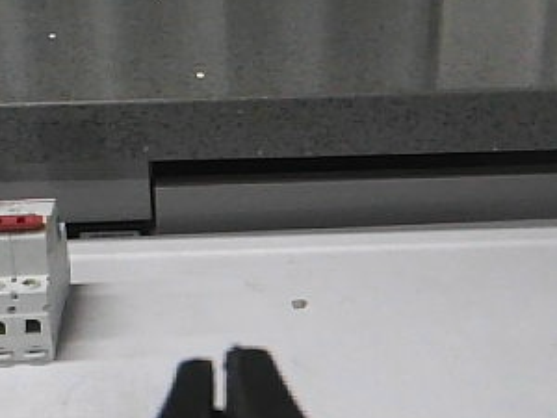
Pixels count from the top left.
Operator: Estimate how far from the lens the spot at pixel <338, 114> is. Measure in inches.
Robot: 21.3
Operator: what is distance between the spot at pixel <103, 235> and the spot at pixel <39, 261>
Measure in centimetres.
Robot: 13.3
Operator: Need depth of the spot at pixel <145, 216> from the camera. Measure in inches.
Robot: 22.7
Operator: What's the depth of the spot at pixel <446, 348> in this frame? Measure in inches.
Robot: 18.7
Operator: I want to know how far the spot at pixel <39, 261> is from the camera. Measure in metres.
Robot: 0.447
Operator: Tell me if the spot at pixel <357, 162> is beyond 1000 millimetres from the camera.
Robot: No
